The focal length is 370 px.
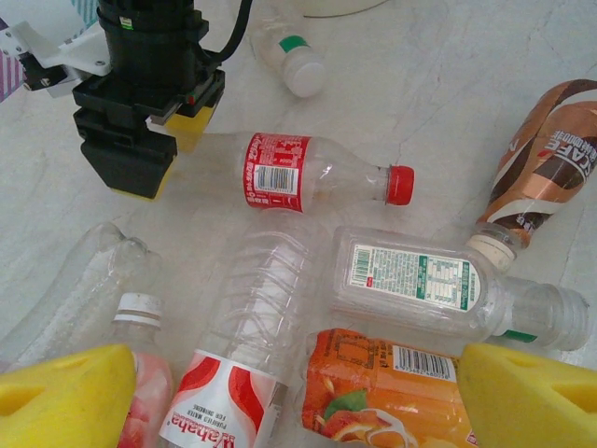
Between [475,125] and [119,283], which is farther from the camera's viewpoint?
[475,125]

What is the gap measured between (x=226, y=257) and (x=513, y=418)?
257 millimetres

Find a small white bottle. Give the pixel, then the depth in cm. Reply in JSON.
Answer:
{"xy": [296, 63], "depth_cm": 34.6}

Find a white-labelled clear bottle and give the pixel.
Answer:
(421,275)

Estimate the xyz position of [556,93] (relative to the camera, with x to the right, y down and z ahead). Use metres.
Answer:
(0.203, -0.101, 0.280)

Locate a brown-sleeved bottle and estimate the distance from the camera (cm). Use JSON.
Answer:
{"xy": [541, 159], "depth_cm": 25.6}

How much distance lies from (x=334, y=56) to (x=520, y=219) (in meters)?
0.267

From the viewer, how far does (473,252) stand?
22.7 cm

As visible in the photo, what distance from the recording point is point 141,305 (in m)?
0.243

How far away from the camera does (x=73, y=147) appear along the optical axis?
392 millimetres

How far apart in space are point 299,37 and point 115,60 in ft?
0.642

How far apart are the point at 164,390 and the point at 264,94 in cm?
29.9

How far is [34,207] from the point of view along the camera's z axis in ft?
1.180

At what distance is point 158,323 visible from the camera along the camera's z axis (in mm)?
248

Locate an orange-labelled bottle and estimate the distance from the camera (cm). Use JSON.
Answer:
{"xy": [382, 392], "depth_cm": 19.1}

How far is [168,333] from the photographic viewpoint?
283 millimetres

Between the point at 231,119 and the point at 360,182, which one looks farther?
the point at 231,119

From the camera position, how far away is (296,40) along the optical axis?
14.00 inches

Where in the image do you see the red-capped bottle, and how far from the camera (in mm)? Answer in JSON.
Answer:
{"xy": [308, 172], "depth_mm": 272}

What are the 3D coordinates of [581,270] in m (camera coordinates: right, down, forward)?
(0.213, 0.033, 0.268)

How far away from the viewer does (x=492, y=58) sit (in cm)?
37.8

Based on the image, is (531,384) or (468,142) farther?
(468,142)
